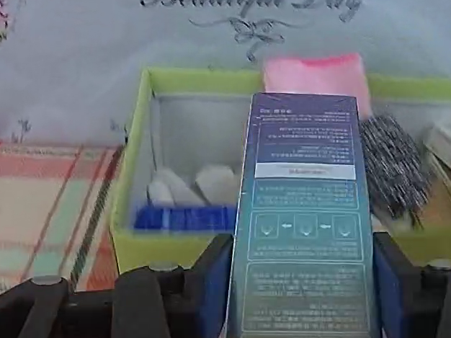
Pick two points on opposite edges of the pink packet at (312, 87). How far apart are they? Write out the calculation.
True size ≈ 6.9 cm
Endpoints: (264, 90), (368, 85)
Apparent size = sqrt((368 - 264)^2 + (90 - 85)^2) = 104 px
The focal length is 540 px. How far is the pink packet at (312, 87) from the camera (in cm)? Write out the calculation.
Distance = focal length * true size / apparent size = 540 * 6.9 / 104 = 35.8 cm
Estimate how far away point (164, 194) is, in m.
0.33
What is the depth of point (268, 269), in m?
0.13
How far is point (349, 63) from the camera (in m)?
0.36
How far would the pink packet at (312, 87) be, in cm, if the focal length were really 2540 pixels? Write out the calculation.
Distance = focal length * true size / apparent size = 2540 * 6.9 / 104 = 168.5 cm
